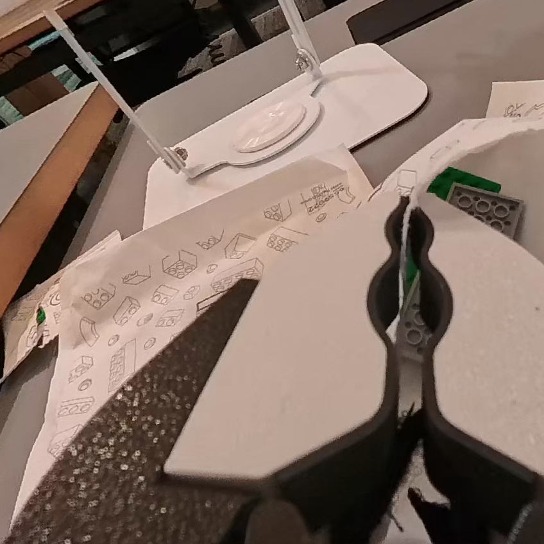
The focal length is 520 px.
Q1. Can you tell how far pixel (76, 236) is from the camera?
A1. 47.2 centimeters.

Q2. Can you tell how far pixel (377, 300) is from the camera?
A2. 9.4 centimeters.

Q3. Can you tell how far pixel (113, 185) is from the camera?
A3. 51.2 centimeters.

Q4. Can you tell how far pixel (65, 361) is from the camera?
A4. 31.4 centimeters.

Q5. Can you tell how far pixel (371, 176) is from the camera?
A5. 30.7 centimeters.

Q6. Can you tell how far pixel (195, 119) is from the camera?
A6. 53.2 centimeters.

